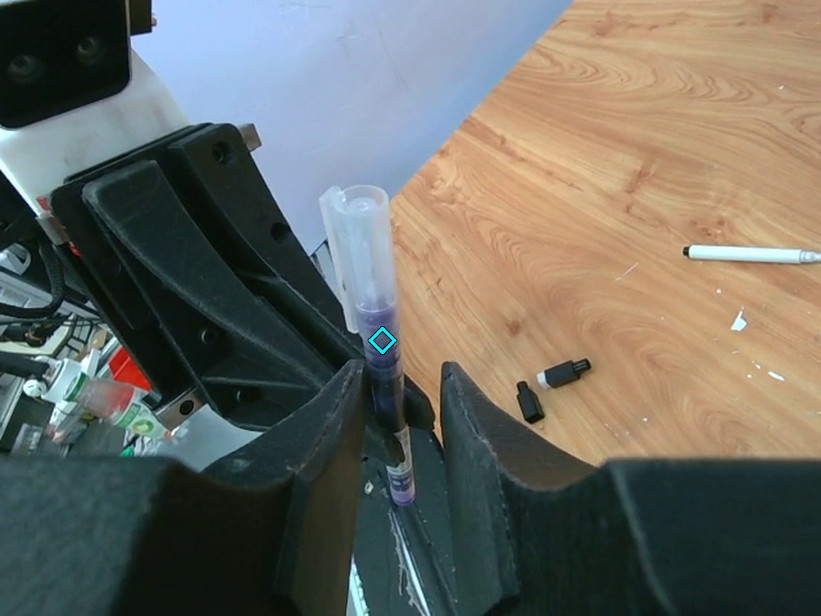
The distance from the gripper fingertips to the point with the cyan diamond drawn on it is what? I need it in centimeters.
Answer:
1.9 cm
